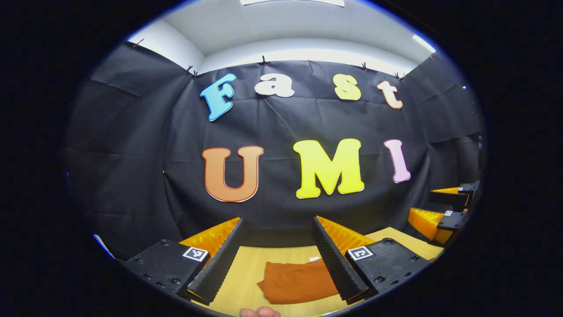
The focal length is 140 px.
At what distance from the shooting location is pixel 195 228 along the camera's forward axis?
621 millimetres

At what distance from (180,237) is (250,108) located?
3.042 ft

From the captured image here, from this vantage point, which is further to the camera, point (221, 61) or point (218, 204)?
point (221, 61)

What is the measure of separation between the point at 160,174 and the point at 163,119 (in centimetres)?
35.8

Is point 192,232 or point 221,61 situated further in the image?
point 221,61

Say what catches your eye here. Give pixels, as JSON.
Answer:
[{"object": "wooden tabletop", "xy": [246, 272]}]

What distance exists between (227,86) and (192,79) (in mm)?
409

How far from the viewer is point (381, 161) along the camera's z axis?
2.044ft

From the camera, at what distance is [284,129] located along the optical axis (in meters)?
0.675

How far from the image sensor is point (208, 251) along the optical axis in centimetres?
7.0

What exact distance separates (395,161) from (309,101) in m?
0.642

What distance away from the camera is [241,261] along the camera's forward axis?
0.505 metres

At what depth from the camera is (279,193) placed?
633 millimetres

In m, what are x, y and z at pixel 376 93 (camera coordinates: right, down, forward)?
(0.662, -0.530, 0.688)

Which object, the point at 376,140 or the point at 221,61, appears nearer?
the point at 376,140

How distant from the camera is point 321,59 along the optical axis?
0.770m

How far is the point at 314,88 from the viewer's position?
2.329ft

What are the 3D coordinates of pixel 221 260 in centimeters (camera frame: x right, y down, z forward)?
(-3.9, 7.6, 6.6)
